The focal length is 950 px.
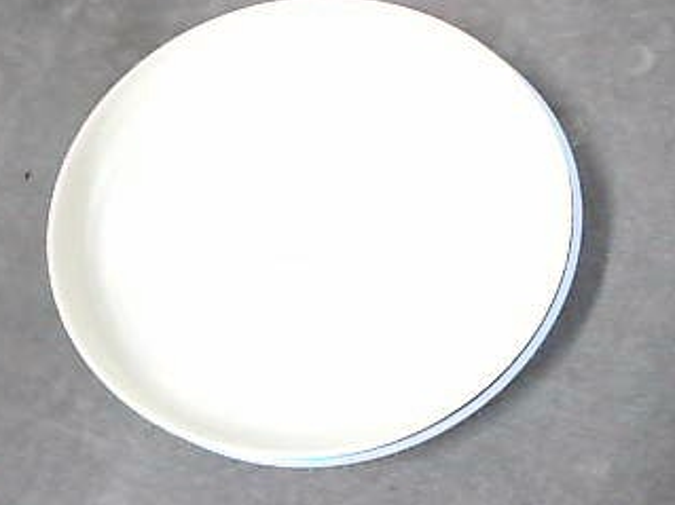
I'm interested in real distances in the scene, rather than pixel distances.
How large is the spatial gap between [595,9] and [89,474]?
0.295 meters

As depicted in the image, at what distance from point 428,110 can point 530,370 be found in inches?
4.84

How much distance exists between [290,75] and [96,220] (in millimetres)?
109

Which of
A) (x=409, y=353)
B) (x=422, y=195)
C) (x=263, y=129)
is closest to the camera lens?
(x=409, y=353)

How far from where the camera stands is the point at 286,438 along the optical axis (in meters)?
0.354

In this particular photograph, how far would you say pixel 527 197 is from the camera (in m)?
0.381

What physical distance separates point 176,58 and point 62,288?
0.409 ft

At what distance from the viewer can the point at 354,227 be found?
1.316ft

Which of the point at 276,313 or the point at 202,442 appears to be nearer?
the point at 202,442

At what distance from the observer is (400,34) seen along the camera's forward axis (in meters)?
0.427

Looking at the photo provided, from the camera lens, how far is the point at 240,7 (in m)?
0.475

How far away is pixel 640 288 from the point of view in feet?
1.224

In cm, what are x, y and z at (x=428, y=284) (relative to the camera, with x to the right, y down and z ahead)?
(3.6, 1.3, 38.1)

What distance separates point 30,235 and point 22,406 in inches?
3.27

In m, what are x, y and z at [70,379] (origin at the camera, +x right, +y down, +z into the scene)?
(-0.113, 0.054, 0.394)

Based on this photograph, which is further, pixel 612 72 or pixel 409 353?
pixel 612 72

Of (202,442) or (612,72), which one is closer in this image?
(202,442)

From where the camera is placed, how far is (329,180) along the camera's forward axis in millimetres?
414

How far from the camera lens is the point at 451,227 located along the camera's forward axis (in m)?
0.390

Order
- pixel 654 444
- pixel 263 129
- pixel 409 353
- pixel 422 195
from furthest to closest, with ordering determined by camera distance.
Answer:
1. pixel 263 129
2. pixel 422 195
3. pixel 409 353
4. pixel 654 444

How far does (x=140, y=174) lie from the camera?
16.72 inches

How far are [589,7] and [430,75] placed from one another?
7.9 centimetres

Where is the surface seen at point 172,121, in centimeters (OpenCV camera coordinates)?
(-7.5, -6.0, 43.5)
